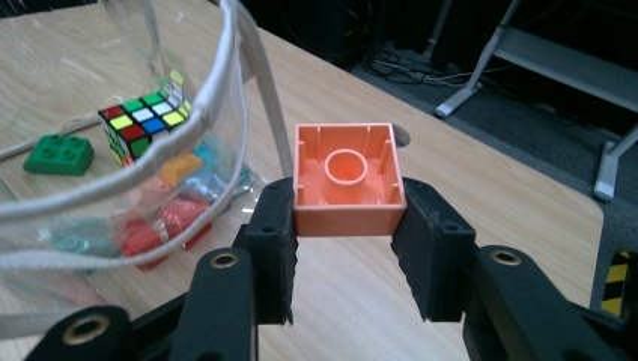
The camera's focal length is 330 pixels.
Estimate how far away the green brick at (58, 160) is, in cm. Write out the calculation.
Actual span ≈ 3.6 cm
Edges: (58, 136), (58, 175)
Apparent span = 175 − 136 = 39 px
Depth = focal length × actual span ÷ apparent span = 330 × 3.6 ÷ 39 = 30.5 cm
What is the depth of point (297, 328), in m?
0.240
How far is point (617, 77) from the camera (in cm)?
147.6
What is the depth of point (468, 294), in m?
0.071
